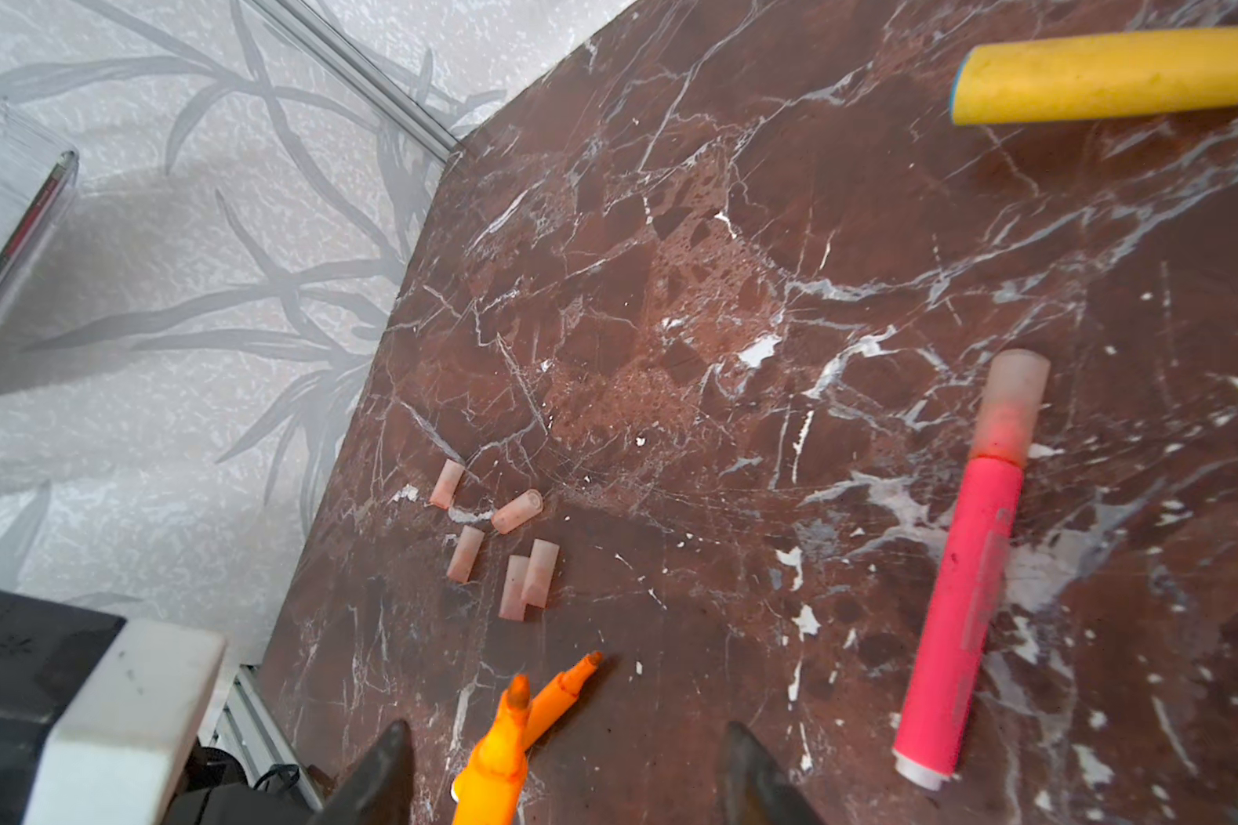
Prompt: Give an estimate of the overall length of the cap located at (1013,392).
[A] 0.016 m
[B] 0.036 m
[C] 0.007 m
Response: [B] 0.036 m

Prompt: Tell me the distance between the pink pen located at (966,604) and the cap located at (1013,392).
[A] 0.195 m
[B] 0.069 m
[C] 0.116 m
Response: [B] 0.069 m

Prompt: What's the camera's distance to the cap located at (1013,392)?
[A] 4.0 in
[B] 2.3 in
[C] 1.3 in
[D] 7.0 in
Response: [D] 7.0 in

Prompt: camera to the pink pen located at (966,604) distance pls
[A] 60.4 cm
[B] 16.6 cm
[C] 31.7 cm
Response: [B] 16.6 cm

